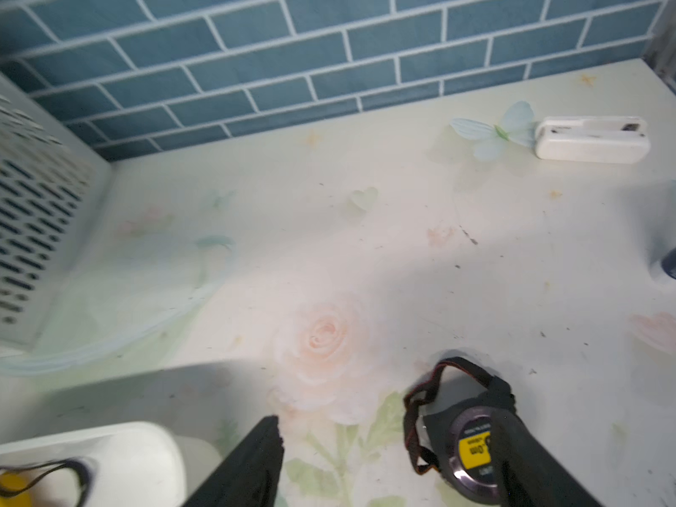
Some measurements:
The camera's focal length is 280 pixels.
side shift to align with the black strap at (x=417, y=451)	right by 2.7 centimeters
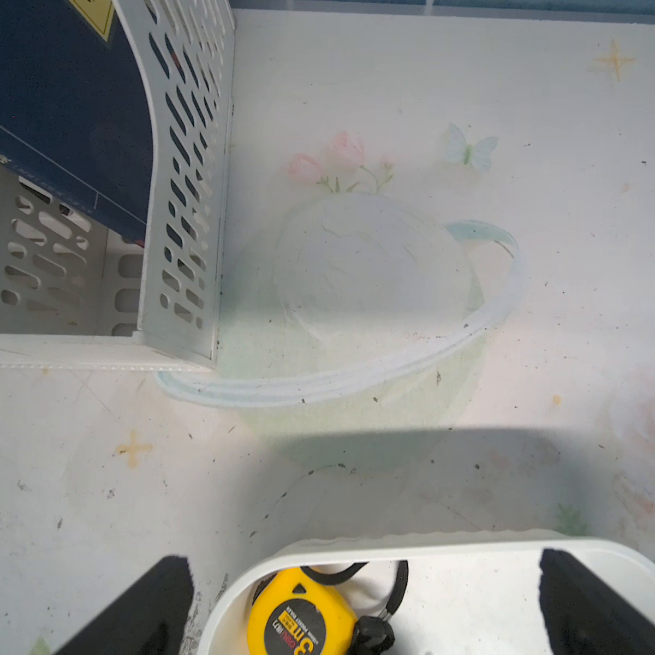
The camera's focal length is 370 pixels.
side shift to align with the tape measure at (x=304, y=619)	left by 3.4 centimeters
